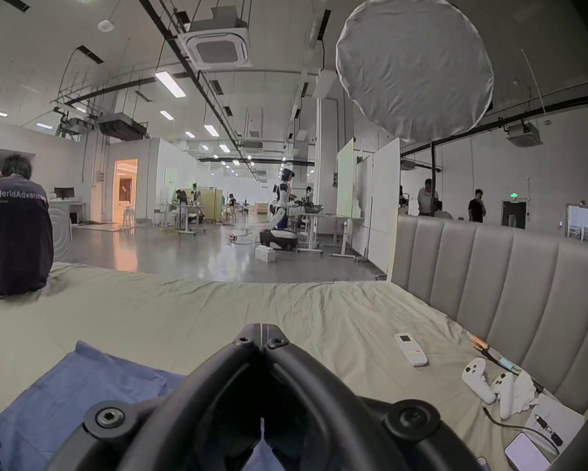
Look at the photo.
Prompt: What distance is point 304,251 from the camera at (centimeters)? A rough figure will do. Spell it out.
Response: Four hundred nineteen centimetres.

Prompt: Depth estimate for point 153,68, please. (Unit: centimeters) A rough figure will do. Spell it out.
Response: Three hundred eighty-one centimetres.

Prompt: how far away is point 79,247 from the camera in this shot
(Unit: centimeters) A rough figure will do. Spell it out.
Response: Two hundred seventy-eight centimetres.

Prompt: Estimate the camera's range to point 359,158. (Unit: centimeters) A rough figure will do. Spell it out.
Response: Four hundred twenty-four centimetres.

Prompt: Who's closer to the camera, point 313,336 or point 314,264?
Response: Point 313,336.

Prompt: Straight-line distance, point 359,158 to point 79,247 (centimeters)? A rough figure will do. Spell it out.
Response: Five hundred eighty-three centimetres.

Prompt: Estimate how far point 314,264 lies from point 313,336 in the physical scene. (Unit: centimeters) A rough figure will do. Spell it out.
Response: Two hundred seventy-six centimetres.

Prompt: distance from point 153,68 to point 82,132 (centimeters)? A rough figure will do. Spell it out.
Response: Three hundred seventy-two centimetres.

